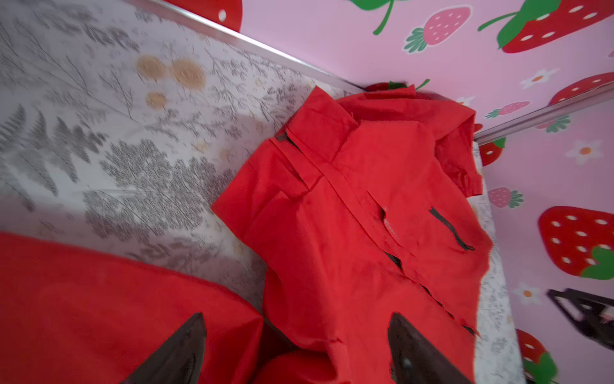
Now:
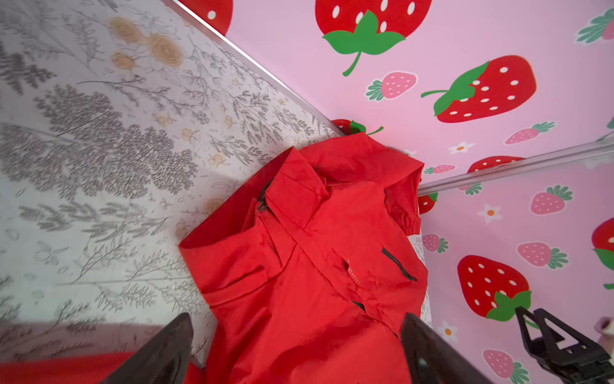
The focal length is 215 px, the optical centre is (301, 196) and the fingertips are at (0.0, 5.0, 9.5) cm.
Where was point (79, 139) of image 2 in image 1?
[140, 188]
